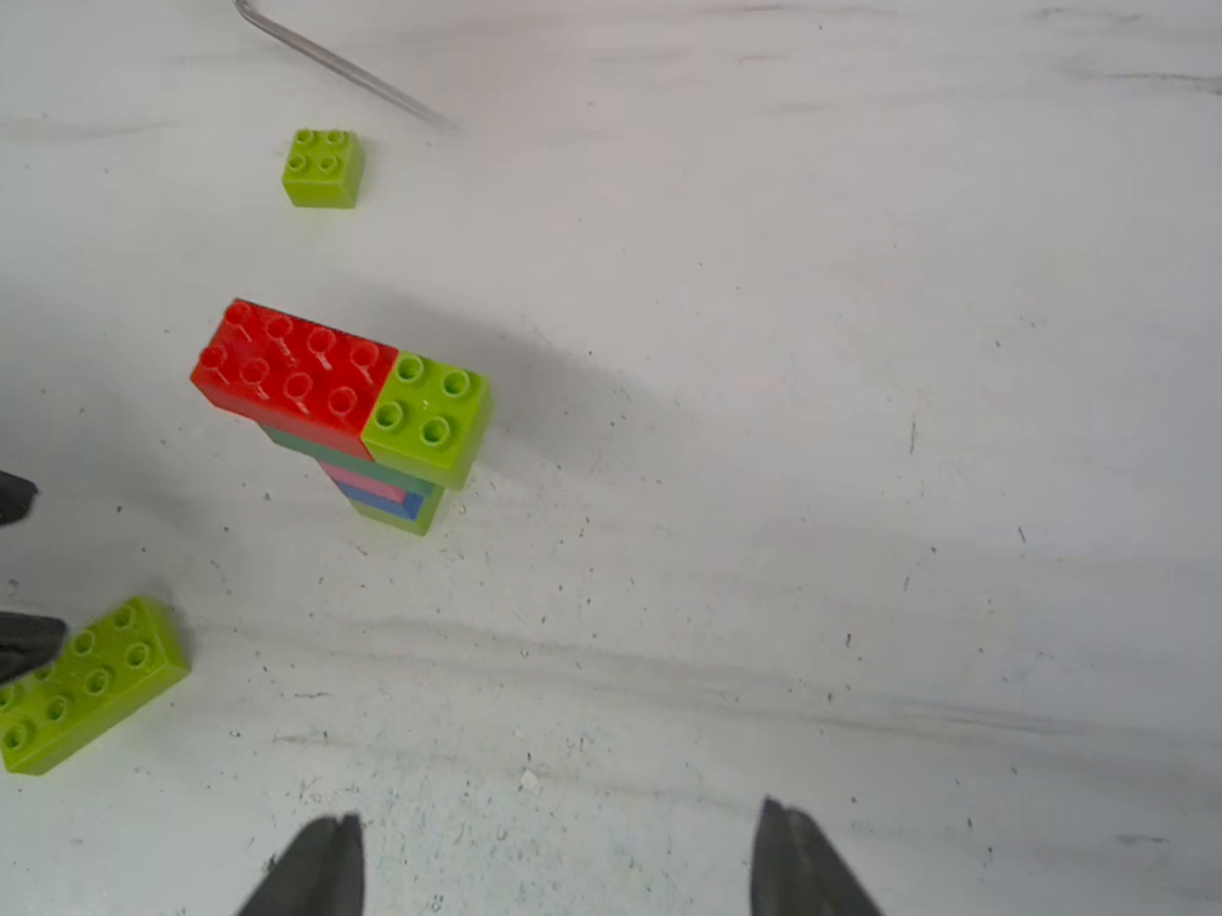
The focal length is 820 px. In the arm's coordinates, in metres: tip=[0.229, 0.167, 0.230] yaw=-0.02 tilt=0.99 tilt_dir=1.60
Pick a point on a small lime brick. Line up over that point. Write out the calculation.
Small lime brick: at (121, 661)
Spot straight below the gripper: (605, 884)
Gap right in the image ≈ -0.179 m
Gap up in the image ≈ 0.067 m
Image right, in the arm's axes = (cos(yaw), sin(yaw)) = (cos(-0.02), sin(-0.02)) = (1.000, -0.020)
Image up, in the arm's axes = (-sin(yaw), cos(yaw)) = (0.020, 1.000)
Move = gap right · image right + gap up · image up = -0.179 · (1.000, -0.020) + 0.067 · (0.020, 1.000) = (-0.178, 0.071) m
Goal = tip + move = (0.229, 0.167) + (-0.178, 0.071) = (0.051, 0.238) m
Length of the move = √((-0.178)² + 0.071²) = 0.192 m
Lined up before moving (within 0.02 m)? 0.192 ≥ 0.02, so no
